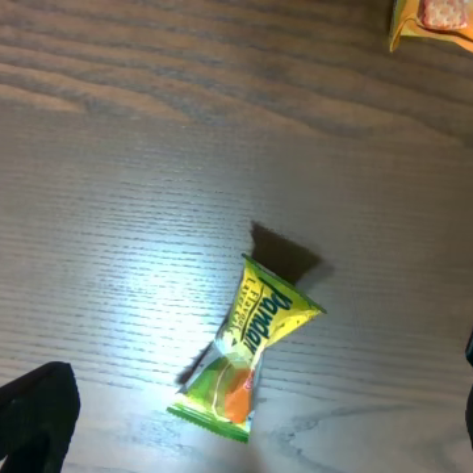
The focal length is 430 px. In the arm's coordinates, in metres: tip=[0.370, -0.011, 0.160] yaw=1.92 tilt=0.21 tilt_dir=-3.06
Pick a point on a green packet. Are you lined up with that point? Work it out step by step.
Green packet: at (271, 309)
Spot straight below the gripper: (252, 222)
Error right in the image ≈ 0.010 m
Error up in the image ≈ -0.042 m
Image right, in the arm's axes = (cos(yaw), sin(yaw)) = (cos(1.92), sin(1.92)) = (-0.342, 0.940)
Image up, in the arm's axes = (-sin(yaw), cos(yaw)) = (-0.940, -0.342)
Move = error right × image right + error up × image up = 0.010 × (-0.342, 0.940) + (-0.042) × (-0.940, -0.342) = (0.036, 0.024) m
Goal = tip + move = (0.370, -0.011) + (0.036, 0.024) = (0.406, 0.013) m
Length of the move = √(0.036² + 0.024²) = 0.043 m
Lined up (within 0.02 m)? 0.043 ≥ 0.02, so no
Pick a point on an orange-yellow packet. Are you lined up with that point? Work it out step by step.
Orange-yellow packet: at (467, 30)
Spot straight below the gripper: (252, 222)
Error right in the image ≈ 0.106 m
Error up in the image ≈ 0.105 m
Image right, in the arm's axes = (cos(yaw), sin(yaw)) = (cos(1.92), sin(1.92)) = (-0.342, 0.940)
Image up, in the arm's axes = (-sin(yaw), cos(yaw)) = (-0.940, -0.342)
Move = error right × image right + error up × image up = 0.106 × (-0.342, 0.940) + 0.105 × (-0.940, -0.342) = (-0.135, 0.064) m
Goal = tip + move = (0.370, -0.011) + (-0.135, 0.064) = (0.235, 0.053) m
Length of the move = √((-0.135)² + 0.064²) = 0.149 m
Lined up (within 0.02 m)? 0.149 ≥ 0.02, so no
